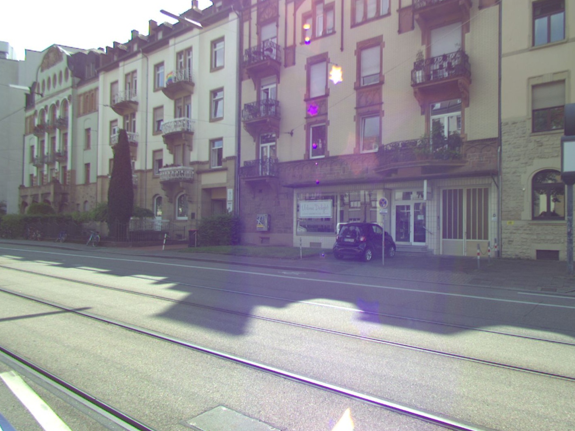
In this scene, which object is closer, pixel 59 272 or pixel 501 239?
pixel 59 272

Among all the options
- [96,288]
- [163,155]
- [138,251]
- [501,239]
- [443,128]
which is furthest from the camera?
[163,155]

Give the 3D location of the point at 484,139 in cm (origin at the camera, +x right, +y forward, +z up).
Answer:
(862, 1731, 324)

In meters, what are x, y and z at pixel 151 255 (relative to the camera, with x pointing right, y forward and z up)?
(-7.26, 22.42, -2.09)

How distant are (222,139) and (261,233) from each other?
25.1 ft

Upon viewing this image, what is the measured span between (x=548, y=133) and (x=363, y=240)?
27.8 ft

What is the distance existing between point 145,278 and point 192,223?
18868 mm

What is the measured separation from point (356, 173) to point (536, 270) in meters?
10.4

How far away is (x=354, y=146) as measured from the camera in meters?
21.7

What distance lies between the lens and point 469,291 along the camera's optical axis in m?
10.6

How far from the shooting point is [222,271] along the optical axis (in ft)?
47.8

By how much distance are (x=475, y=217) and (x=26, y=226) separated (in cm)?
3550

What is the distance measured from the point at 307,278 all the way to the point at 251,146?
616 inches

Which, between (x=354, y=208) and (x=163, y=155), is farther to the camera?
(x=163, y=155)

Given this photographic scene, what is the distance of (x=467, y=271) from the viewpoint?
13319mm

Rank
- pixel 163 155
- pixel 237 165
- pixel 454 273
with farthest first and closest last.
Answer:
pixel 163 155 > pixel 237 165 > pixel 454 273

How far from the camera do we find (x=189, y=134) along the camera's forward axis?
30.4 meters

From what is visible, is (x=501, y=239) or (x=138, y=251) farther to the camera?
(x=138, y=251)

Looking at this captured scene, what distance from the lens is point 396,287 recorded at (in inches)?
430

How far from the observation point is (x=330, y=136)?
22.7m

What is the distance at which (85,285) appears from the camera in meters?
10.1

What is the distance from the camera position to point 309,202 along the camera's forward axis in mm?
28346

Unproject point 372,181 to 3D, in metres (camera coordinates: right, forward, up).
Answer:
(4.23, 19.83, 1.62)
